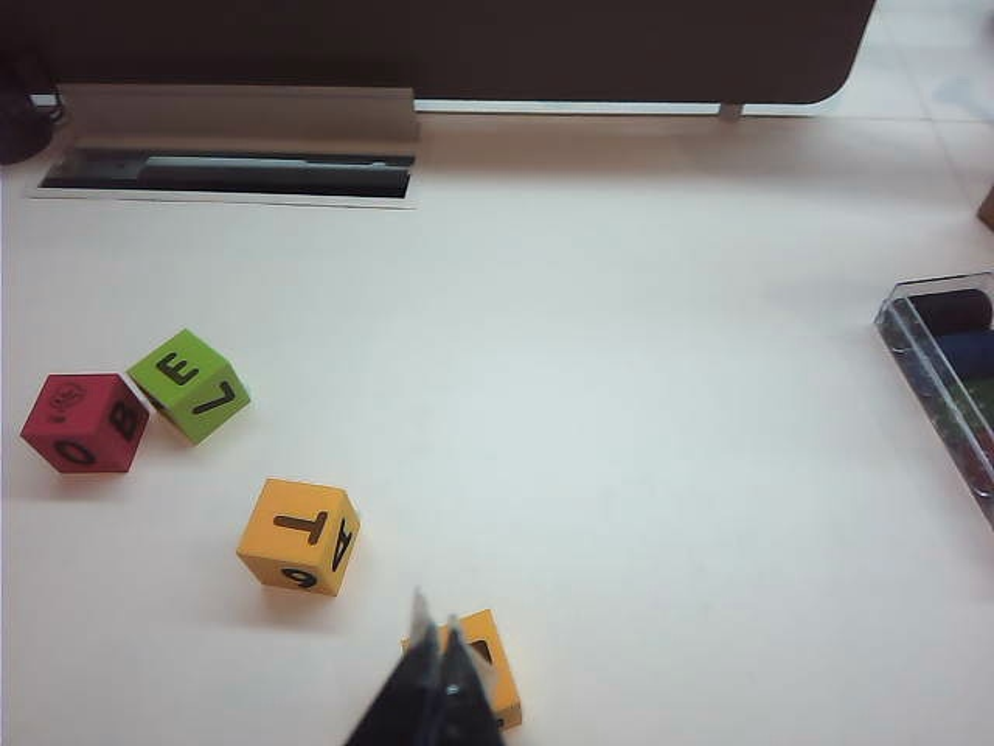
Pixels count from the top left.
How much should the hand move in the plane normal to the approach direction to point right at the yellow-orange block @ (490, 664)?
0.3 cm left, 24.2 cm down.
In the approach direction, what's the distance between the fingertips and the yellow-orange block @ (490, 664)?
About 17.3 cm.
